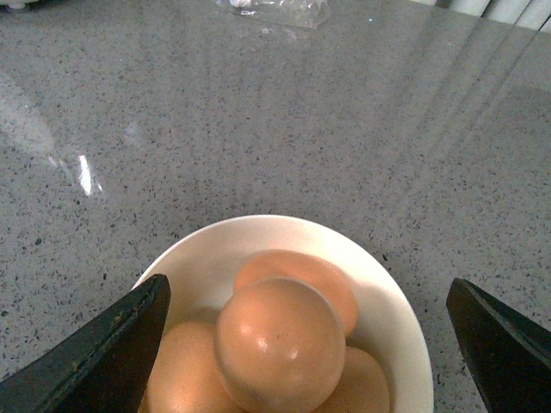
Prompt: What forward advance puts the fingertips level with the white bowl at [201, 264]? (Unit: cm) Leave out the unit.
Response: 4.2

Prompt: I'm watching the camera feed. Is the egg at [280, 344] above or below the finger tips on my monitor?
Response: below

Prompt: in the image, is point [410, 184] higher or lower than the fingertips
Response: higher

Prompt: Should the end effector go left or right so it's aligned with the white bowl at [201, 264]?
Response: left

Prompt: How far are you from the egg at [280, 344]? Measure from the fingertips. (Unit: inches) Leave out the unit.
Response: 0.7

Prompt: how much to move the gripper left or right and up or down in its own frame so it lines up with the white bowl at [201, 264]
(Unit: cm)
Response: left by 4.0, then down by 2.5

